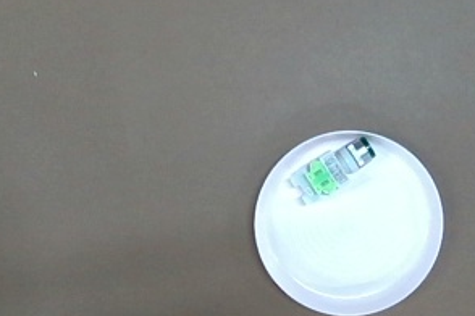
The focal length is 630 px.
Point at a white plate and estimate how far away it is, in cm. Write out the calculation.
Pixel: (353, 252)
Endpoints: (254, 223), (441, 223)
Apparent span = 441 − 254 = 187 px
Physical span ≈ 18.4 cm
Distance = focal length × physical span ÷ apparent span = 630 × 18.4 ÷ 187 = 62.0 cm
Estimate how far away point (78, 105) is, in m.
0.64
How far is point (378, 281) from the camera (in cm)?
63.1
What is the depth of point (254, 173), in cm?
63.5
